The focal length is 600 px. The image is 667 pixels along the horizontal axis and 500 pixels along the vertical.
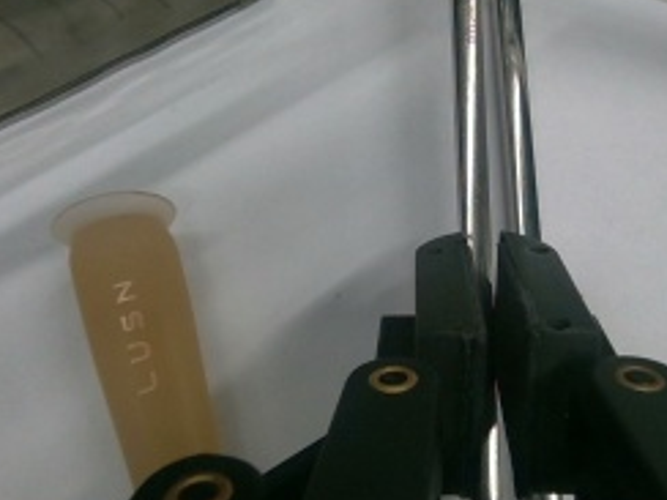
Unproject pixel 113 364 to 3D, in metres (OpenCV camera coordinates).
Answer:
(-0.035, 0.019, 0.104)

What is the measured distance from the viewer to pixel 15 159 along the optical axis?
0.455 ft

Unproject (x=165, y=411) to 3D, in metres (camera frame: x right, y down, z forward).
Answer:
(-0.027, 0.027, 0.104)

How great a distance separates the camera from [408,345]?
8.3 centimetres

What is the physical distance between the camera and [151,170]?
138 millimetres

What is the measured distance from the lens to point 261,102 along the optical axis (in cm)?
14.5

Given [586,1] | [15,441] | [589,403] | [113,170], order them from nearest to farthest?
[589,403] → [15,441] → [113,170] → [586,1]

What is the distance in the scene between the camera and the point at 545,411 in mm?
74

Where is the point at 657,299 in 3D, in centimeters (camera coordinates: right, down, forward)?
(7.3, 1.1, 12.4)

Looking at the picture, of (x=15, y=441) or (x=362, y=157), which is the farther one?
(x=362, y=157)

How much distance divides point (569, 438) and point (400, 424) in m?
0.03

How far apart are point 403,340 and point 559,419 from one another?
0.02 meters

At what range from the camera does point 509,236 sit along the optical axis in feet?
0.32

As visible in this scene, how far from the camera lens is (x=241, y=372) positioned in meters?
0.12

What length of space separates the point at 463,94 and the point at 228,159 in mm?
58

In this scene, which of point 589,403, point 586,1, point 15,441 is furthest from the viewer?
point 586,1

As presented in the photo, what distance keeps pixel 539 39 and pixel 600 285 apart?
0.07 metres

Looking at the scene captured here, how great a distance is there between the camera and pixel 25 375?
0.12 m

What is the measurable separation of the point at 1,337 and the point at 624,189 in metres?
0.14

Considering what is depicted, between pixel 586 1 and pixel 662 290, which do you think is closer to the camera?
pixel 662 290

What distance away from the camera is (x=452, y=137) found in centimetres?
14.1

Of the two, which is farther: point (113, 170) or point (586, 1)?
point (586, 1)
